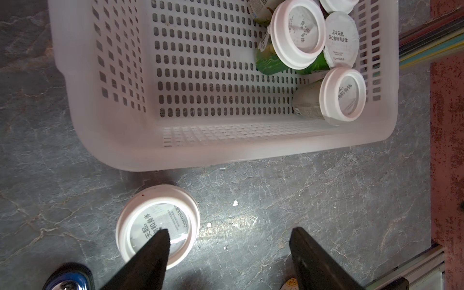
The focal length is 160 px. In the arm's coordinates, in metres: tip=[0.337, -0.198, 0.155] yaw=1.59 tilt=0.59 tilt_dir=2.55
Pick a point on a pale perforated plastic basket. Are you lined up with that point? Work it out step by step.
Pale perforated plastic basket: at (174, 103)
Spot straight below the gripper: (193, 183)
Gap right in the image ≈ -0.025 m
Gap up in the image ≈ 0.102 m
Image right, in the arm's axes = (cos(yaw), sin(yaw)) = (cos(1.59), sin(1.59)) = (-0.019, 1.000)
Image up, in the arm's axes = (-sin(yaw), cos(yaw)) = (-1.000, -0.019)
Move = gap right × image right + gap up × image up = -0.025 × (-0.019, 1.000) + 0.102 × (-1.000, -0.019) = (-0.102, -0.027) m
New position = tip + move = (0.337, -0.198) + (-0.102, -0.027) = (0.235, -0.225) m
Distance to move = √((-0.102)² + (-0.027)²) = 0.106 m
Lined up (within 0.02 m)? 0.106 ≥ 0.02, so no
